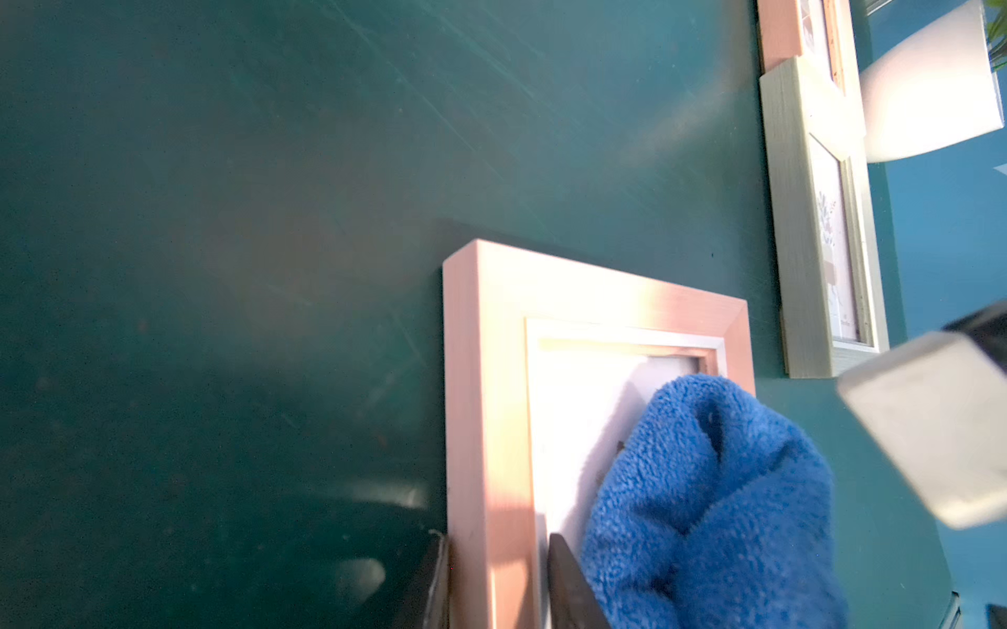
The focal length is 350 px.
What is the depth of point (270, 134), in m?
0.084
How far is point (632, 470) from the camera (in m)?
0.104
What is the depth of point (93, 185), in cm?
6.8
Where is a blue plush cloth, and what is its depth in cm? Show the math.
Location: (708, 546)
Edge pixels: (596, 502), (831, 502)
Size in pixels = 831 - 596 = 235 px
Physical size ≈ 6.2 cm
Depth = focal length * physical size / size in pixels = 350 * 6.2 / 235 = 9.2 cm
